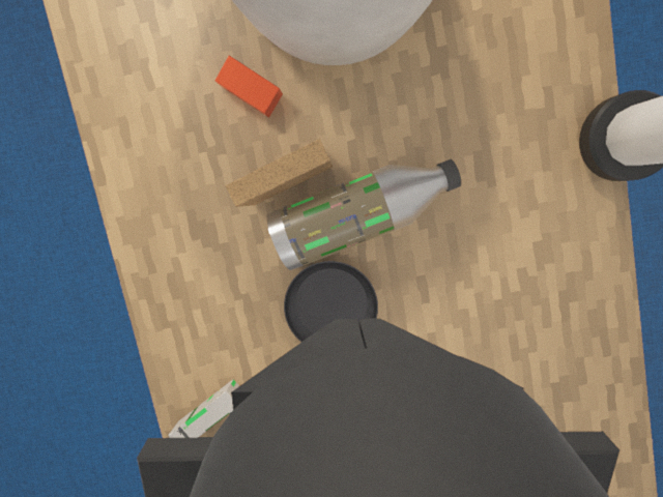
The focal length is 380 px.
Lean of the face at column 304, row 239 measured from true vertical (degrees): 80
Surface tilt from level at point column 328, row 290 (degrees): 0
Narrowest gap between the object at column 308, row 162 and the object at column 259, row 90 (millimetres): 56
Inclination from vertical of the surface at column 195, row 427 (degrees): 90
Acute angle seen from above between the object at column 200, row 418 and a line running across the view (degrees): 39
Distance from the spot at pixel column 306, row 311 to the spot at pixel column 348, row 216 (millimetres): 137
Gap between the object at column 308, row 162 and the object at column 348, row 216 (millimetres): 16
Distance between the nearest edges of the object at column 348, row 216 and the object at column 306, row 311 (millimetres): 8
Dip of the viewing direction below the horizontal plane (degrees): 82
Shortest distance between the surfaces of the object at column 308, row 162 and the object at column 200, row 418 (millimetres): 209
